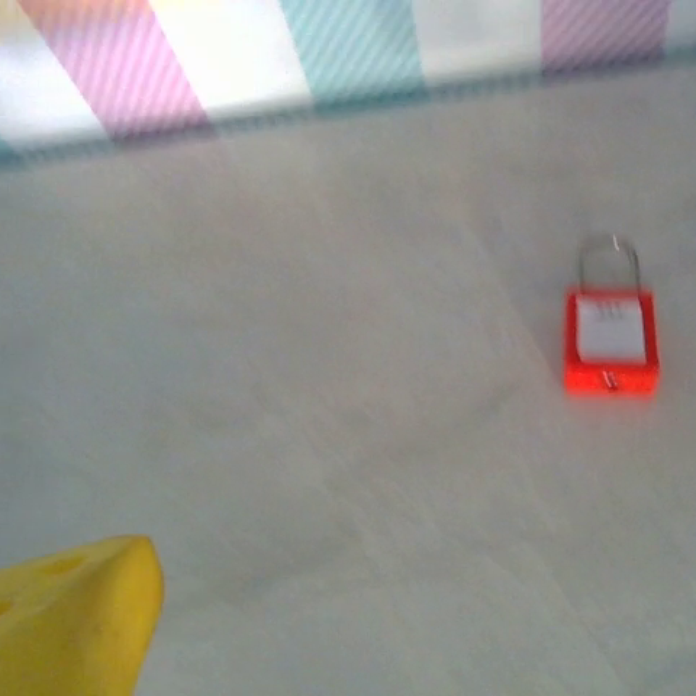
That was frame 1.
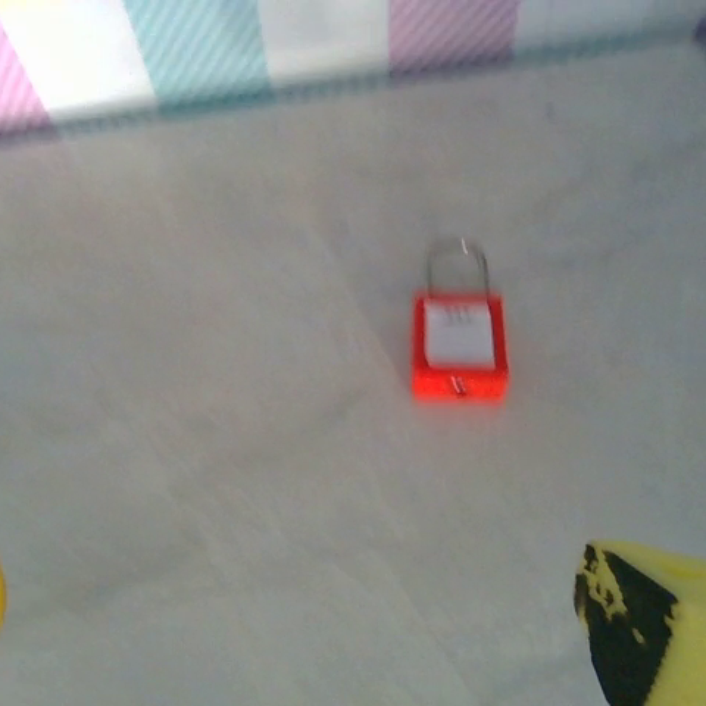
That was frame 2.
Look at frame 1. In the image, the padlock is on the right.
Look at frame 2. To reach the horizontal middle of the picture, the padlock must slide left.
